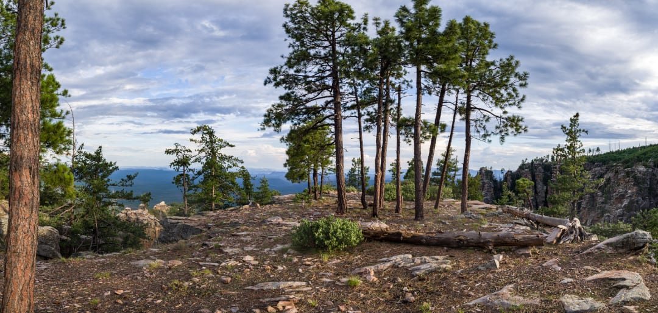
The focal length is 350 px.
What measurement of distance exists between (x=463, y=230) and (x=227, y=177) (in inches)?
938

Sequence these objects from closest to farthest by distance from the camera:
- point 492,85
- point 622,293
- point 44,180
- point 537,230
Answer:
point 622,293
point 537,230
point 44,180
point 492,85

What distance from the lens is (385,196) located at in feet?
105

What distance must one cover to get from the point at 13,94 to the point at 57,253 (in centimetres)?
1330

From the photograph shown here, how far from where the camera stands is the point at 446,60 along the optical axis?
1781 centimetres

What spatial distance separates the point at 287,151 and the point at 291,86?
14678 mm

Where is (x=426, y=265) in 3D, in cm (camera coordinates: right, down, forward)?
(246, 276, 880)

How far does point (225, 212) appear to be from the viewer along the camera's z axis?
2541 centimetres

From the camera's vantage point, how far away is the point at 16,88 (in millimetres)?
6266

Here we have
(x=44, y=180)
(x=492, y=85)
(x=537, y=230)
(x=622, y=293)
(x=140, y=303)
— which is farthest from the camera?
(x=492, y=85)

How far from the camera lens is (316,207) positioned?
82.1ft

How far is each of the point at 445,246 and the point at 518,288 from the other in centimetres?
378

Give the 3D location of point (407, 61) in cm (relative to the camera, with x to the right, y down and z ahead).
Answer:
(410, -496, 1805)

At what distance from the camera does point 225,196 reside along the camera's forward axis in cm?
3309

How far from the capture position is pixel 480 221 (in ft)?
56.5

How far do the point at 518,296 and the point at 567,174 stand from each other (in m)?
32.8

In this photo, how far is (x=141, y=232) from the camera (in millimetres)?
19281

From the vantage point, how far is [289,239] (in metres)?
13.7

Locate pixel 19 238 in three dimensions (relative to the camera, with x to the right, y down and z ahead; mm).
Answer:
(-5573, 1477, 6258)

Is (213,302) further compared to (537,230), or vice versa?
(537,230)

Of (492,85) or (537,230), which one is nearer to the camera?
(537,230)

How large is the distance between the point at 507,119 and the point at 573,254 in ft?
45.0

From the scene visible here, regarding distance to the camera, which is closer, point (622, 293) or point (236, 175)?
point (622, 293)
